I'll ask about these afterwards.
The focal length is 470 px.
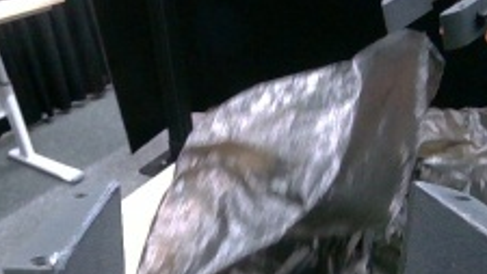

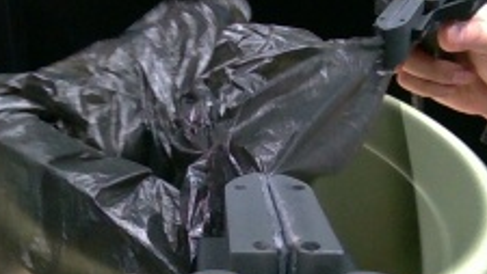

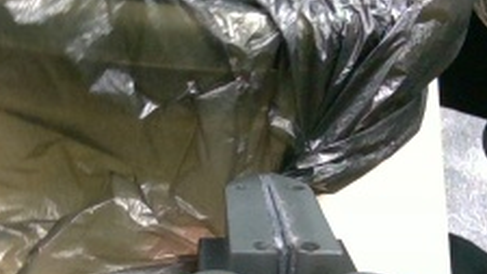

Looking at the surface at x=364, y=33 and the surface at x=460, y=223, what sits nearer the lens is the surface at x=364, y=33.
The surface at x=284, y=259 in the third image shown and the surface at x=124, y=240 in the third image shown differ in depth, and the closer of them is the surface at x=284, y=259 in the third image shown.
